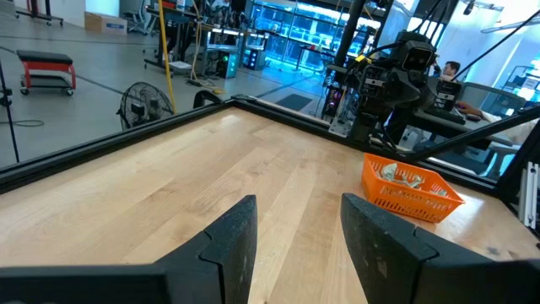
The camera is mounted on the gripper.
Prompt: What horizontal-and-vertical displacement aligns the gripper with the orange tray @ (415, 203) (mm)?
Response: Right: 224 millimeters / down: 171 millimeters.

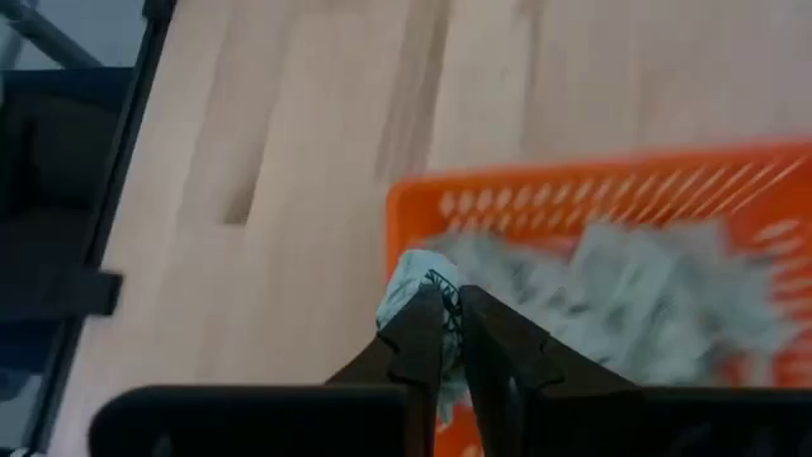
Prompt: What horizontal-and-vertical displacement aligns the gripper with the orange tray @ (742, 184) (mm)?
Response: Right: 104 millimeters / up: 22 millimeters.

